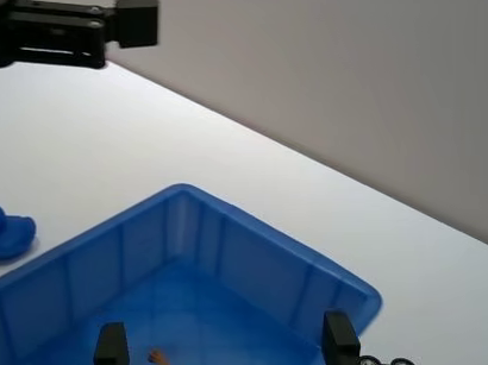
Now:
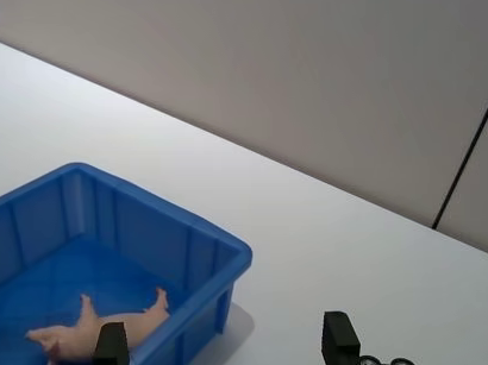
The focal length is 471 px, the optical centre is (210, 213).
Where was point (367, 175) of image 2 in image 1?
[473, 209]
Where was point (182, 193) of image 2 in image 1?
[275, 216]
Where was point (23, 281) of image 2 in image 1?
[123, 305]
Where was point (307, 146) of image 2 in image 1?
[407, 173]
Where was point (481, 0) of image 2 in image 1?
out of view
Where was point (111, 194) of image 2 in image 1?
[219, 220]
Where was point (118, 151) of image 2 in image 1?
[206, 167]
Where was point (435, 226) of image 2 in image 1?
out of view
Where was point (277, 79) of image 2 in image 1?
[381, 100]
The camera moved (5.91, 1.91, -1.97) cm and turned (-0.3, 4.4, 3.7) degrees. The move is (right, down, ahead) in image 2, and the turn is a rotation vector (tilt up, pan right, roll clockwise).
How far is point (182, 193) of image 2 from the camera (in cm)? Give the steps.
Same point in image 1: (275, 216)
Lens distortion: small
Corrected for the turn = (275, 216) rotated by (0.3, -4.4, -3.7) degrees = (238, 211)
Disparity in x = 238 - 182 = 56 px
Pixels from centre = 238 - 210 = 28 px
Depth = (focal length * move right - pixels from centre * move ahead) / disparity = (471 * 5.91 - 28 * (-1.97)) / 56 = (2783.61 - (-55.16)) / 56 = 2838.77 / 56 = 50.7 cm
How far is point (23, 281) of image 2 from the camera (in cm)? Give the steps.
Same point in image 1: (123, 305)
Lens distortion: small
Corrected for the turn = (123, 305) rotated by (0.3, -4.4, -3.7) degrees = (91, 311)
Disparity in x = 91 - 23 = 68 px
Pixels from centre = 91 - 210 = -119 px
Depth = (focal length * move right - pixels from centre * move ahead) / disparity = (471 * 5.91 - (-119) * (-1.97)) / 68 = (2783.61 - 234.43) / 68 = 2549.18 / 68 = 37.5 cm
